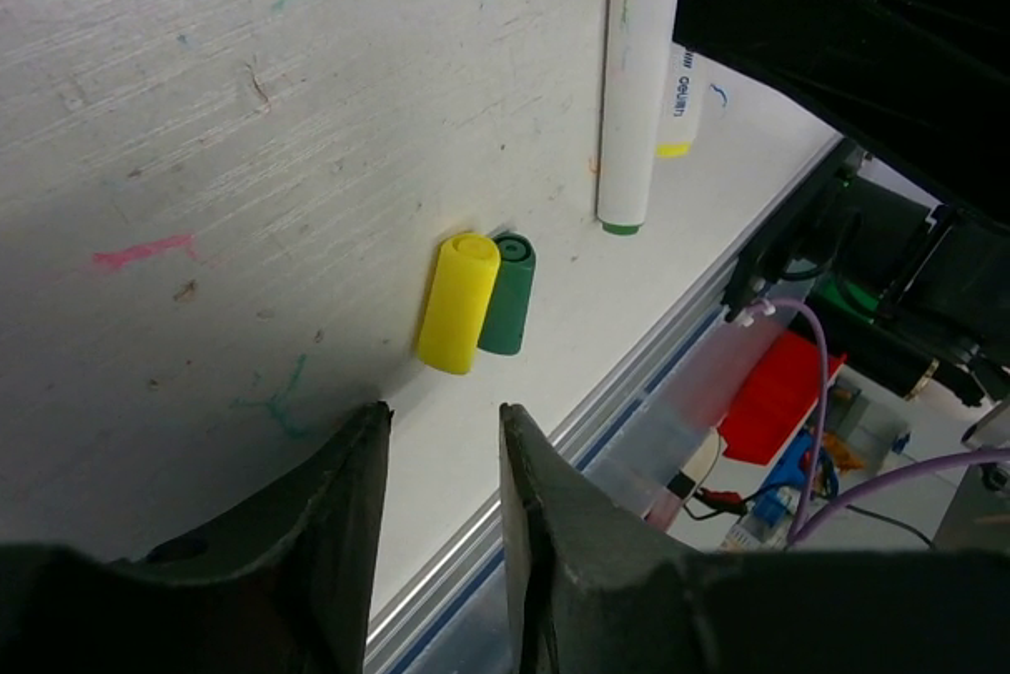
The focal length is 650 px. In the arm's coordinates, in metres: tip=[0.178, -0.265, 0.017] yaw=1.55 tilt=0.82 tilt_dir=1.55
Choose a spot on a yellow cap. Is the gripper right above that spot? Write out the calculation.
Yellow cap: pixel (468, 260)
Where the gripper would land: (411, 376)
Offset right in the picture ≈ 0.013 m
Offset up in the picture ≈ 0.034 m
Picture right, in the arm's axes = (cos(yaw), sin(yaw)) = (cos(1.55), sin(1.55)) = (0.021, 1.000)
Picture up, in the arm's axes = (-sin(yaw), cos(yaw)) = (-1.000, 0.021)
Move = offset right · picture right + offset up · picture up = 0.013 · (0.021, 1.000) + 0.034 · (-1.000, 0.021) = (-0.034, 0.014) m
Target = tip + move = (0.178, -0.265) + (-0.034, 0.014) = (0.144, -0.251) m
Length of the move = √((-0.034)² + 0.014²) = 0.037 m
Lined up (within 0.02 m)? 0.037 ≥ 0.02, so no
